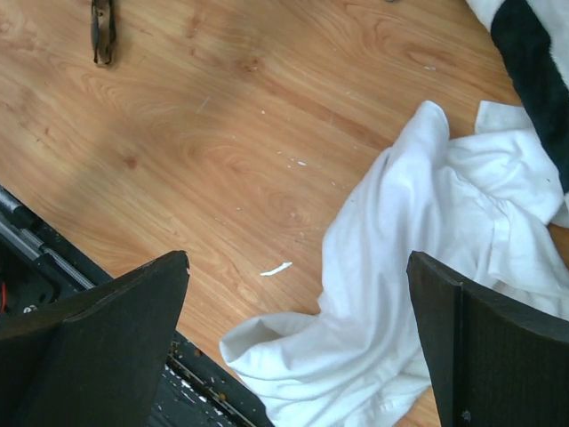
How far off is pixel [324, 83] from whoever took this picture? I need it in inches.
15.0
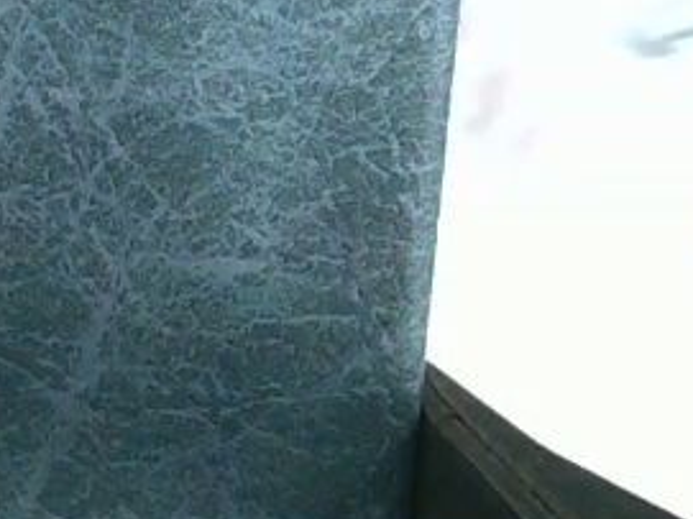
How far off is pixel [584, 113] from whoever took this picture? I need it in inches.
12.6
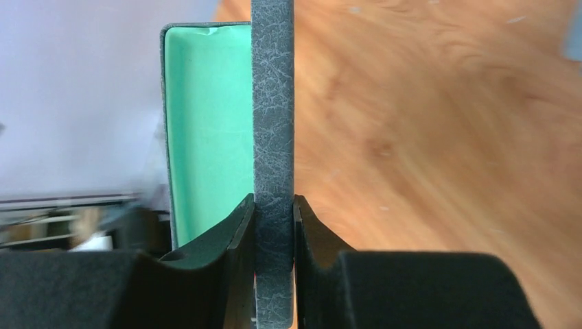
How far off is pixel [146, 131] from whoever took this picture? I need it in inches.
27.6
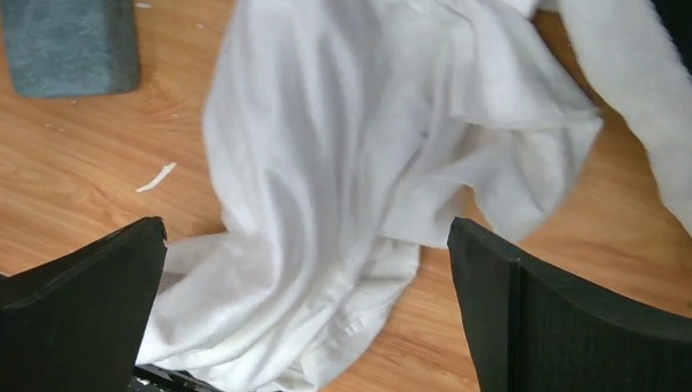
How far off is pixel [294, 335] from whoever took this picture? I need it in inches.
11.4
